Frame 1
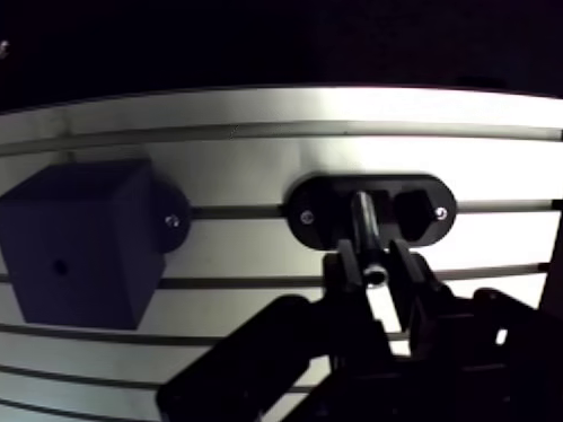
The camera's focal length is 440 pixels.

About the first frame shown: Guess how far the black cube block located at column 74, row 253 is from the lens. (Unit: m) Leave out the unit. 0.197
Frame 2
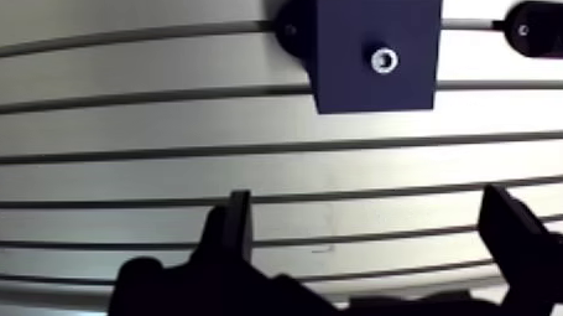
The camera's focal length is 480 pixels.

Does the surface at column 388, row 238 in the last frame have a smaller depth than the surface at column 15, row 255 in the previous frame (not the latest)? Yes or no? no
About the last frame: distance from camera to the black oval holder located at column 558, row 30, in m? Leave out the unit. 0.296
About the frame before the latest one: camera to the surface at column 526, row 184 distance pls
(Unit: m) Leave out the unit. 0.253
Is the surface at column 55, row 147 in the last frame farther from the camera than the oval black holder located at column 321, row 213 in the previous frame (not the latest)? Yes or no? yes
